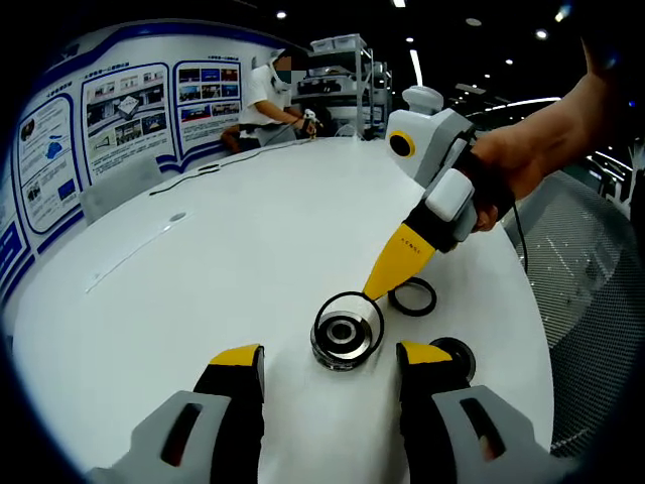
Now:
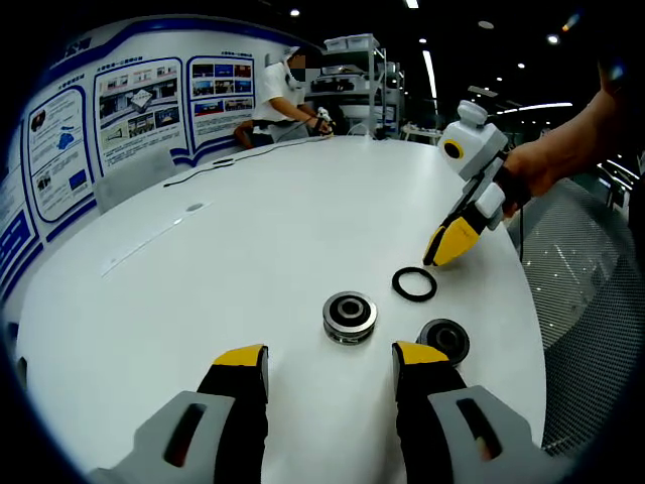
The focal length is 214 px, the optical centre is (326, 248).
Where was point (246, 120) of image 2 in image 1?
[233, 124]
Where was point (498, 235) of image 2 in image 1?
[495, 237]
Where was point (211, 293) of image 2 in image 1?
[195, 313]
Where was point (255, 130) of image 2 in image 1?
[242, 134]
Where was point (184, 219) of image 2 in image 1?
[171, 227]
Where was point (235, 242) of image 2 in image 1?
[219, 255]
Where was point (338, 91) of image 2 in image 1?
[325, 92]
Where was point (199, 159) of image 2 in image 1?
[186, 165]
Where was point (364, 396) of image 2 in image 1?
[364, 423]
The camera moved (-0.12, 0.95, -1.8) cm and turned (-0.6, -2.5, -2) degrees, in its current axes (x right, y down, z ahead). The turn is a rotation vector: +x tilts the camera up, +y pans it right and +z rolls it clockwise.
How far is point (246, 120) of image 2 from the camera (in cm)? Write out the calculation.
In image 1: (233, 124)
Lens distortion: too large to triangulate
Estimated depth ≈ 217.0 cm
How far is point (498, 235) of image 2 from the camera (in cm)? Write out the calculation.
In image 1: (495, 237)
Lens distortion: too large to triangulate
Estimated depth ≈ 27.8 cm
